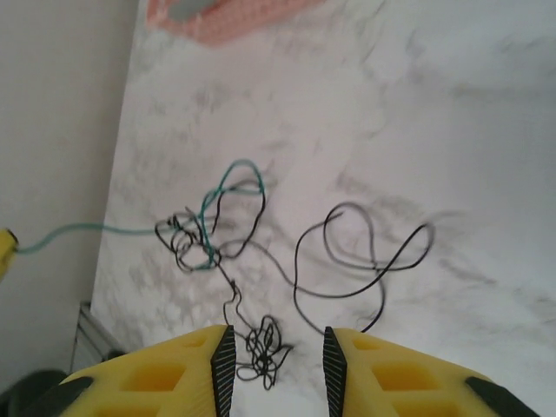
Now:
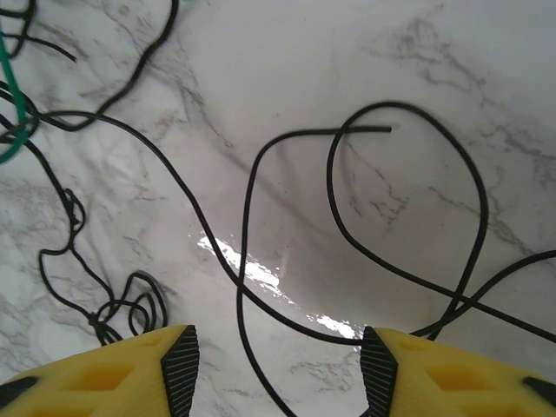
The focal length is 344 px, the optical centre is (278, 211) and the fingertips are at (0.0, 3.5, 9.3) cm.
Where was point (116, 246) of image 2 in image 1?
[255, 306]
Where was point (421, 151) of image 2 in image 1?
[354, 218]
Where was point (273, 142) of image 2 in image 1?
[304, 233]
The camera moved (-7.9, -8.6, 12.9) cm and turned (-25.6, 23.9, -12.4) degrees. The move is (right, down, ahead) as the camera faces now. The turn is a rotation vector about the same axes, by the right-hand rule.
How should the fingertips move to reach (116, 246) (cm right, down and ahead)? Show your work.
In image 1: (255, 306)
Lens distortion: small
With the camera's turn undone = (255, 306) rotated by (25.6, -23.9, 12.4) degrees = (92, 125)
Parallax in y = 125 − 246 = -121 px
Pixels from centre = 125 − 211 = -86 px
Depth = (focal length × move down − pixels from centre × move ahead) ÷ parallax = (344 × (-8.6) − (-86) × 12.9) ÷ (-121) = (-2958.4 − (-1109.4)) ÷ (-121) = -1849 ÷ (-121) = 15.3 cm
Right of the camera = (x − centre x) × depth ÷ focal length = (116 − 278) × 15.3 ÷ 344 = -7.2 cm
Down from the camera = (y − centre y) × depth ÷ focal length = (246 − 211) × 15.3 ÷ 344 = 1.6 cm
From the fingertips = (right, down, depth) − fingertips = (-7.2, 1.6, 15.3) − (0.0, 3.5, 9.3) = (-7.2, -1.9, 6.0) cm
Between the fingers? no
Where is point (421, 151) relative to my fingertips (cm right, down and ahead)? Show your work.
In image 1: (354, 218)
Lens distortion: small
With the camera's turn undone = (354, 218) rotated by (25.6, -23.9, 12.4) degrees = (222, 56)
Parallax in x = 222 − 421 = -199 px
Pixels from centre = 222 − 278 = -56 px
Depth = (focal length × move right − pixels from centre × move ahead) ÷ parallax = (344 × (-7.9) − (-56) × 12.9) ÷ (-199) = (-2717.6 − (-722.4)) ÷ (-199) = -1995.2 ÷ (-199) = 10.0 cm
Right of the camera = (x − centre x) × depth ÷ focal length = (421 − 278) × 10.0 ÷ 344 = 4.2 cm
Down from the camera = (y − centre y) × depth ÷ focal length = (151 − 211) × 10.0 ÷ 344 = -1.7 cm
From the fingertips = (right, down, depth) − fingertips = (4.2, -1.7, 10.0) − (0.0, 3.5, 9.3) = (4.2, -5.2, 0.7) cm
Between the fingers? no
